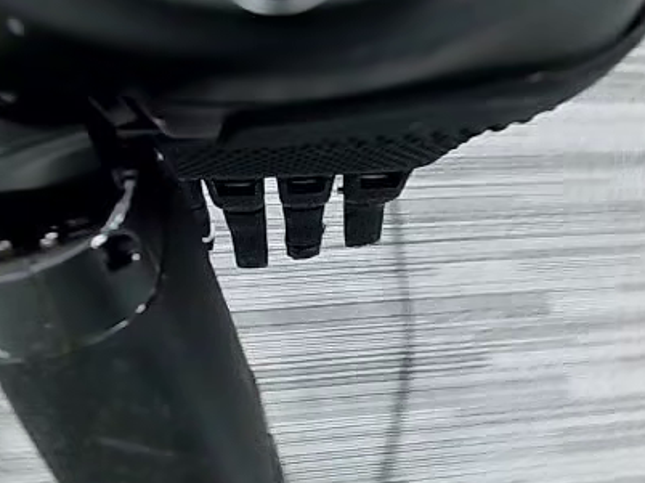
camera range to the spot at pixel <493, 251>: 67.0 cm.
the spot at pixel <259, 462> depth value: 8.3 cm.
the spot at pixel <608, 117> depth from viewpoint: 75.0 cm.
